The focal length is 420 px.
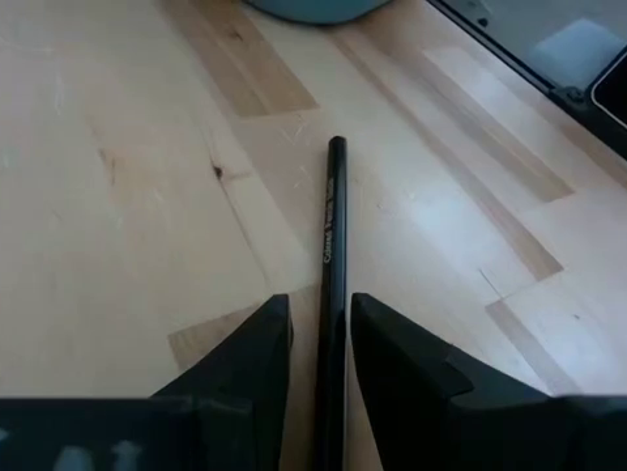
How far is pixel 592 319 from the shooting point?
117 mm

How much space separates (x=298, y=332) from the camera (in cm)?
9.1

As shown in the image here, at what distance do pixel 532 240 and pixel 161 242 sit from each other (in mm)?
104

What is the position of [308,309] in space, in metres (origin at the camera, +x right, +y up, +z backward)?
(-0.001, -0.016, -0.094)

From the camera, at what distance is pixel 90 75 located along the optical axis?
11.2cm

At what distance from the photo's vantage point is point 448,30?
18.9cm

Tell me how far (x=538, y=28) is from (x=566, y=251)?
14.4 cm

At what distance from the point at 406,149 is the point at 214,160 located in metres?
0.060

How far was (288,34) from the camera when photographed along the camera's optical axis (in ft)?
0.497

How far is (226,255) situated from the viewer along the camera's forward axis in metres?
0.094

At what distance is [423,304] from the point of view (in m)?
0.103

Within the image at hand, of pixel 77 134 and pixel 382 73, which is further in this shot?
pixel 382 73

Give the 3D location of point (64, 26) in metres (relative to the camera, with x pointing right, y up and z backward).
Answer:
(-0.075, 0.063, -0.120)

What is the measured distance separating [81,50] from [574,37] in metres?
0.229

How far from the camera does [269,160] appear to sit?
0.114 m

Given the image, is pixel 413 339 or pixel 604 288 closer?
pixel 413 339

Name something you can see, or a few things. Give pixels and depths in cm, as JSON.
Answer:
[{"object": "straight matte stick", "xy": [332, 263], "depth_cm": 10.2}]

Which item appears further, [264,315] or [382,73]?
[382,73]
